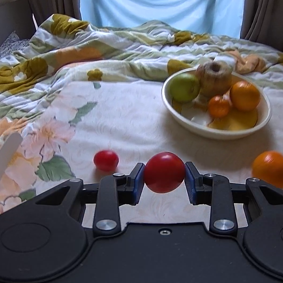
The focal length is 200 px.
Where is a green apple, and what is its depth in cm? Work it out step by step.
Pixel: (183, 87)
Opposite edges: (168, 92), (199, 84)
Apparent size = sqrt((199 - 168)^2 + (92 - 84)^2) = 32 px
Actual size: about 5.8 cm
Distance from the camera = focal length * actual size / apparent size = 200 * 5.8 / 32 = 36.2 cm
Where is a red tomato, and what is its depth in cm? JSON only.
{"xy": [164, 172], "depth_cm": 12.5}
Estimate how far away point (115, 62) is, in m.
0.785
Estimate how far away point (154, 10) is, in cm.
137.3
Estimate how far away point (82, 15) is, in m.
1.348
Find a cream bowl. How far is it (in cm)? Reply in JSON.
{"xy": [263, 119], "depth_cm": 30.2}
